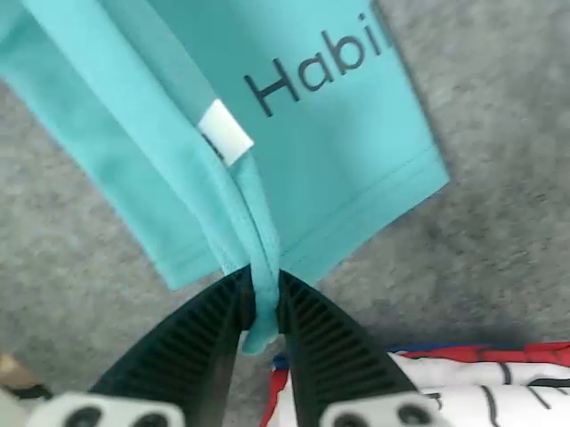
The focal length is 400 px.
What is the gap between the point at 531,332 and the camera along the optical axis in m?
0.248

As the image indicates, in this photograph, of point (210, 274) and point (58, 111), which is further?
point (210, 274)

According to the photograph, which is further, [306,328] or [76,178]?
[76,178]

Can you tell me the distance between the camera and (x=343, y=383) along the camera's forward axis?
8.5cm

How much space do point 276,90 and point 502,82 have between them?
0.105 metres

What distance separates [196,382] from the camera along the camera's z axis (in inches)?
3.37

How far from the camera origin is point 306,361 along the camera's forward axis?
0.302ft

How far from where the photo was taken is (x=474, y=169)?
202mm

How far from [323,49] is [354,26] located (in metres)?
0.017

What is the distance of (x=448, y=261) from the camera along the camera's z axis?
0.223 meters

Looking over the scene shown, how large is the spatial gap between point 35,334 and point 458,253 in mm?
240

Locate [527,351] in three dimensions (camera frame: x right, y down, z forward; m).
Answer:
(0.132, 0.078, 0.227)

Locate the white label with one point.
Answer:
[225, 133]

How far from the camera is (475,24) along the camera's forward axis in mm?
176

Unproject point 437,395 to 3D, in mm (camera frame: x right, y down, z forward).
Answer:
(71, 90, 200)

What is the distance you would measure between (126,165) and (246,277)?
92 mm

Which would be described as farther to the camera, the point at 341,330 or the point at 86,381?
the point at 86,381

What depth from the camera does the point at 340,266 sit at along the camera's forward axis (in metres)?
0.218
